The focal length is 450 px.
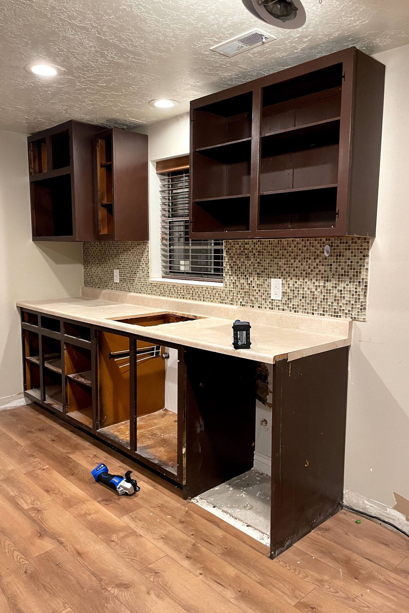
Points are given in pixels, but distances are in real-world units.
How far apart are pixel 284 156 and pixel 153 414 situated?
7.01 ft

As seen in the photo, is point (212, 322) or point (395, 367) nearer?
point (395, 367)

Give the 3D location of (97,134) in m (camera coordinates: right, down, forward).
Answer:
(-0.82, -1.33, 3.49)

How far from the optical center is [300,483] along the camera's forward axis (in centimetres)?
219

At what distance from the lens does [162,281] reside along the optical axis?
143 inches

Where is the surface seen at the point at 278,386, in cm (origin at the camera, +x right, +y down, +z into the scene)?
(33, 35, 200)

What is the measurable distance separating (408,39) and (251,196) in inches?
39.1

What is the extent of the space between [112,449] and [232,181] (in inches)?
78.6

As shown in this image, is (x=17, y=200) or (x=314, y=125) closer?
(x=314, y=125)

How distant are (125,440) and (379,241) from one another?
1995 mm

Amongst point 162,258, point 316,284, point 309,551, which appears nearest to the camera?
point 309,551

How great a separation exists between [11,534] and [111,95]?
8.38 ft

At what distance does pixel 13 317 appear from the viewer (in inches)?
156

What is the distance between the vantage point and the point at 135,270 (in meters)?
3.86

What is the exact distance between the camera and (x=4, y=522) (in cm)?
231

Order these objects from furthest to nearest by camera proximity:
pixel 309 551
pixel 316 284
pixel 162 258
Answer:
pixel 162 258, pixel 316 284, pixel 309 551

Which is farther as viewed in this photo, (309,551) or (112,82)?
(112,82)

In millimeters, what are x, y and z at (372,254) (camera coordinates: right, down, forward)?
(860, -266, 2316)

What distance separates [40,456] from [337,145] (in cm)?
268

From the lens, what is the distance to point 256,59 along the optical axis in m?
2.30

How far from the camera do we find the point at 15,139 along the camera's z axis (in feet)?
12.6

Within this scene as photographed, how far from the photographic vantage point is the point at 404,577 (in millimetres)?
1949

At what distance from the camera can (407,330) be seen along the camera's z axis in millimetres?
2221
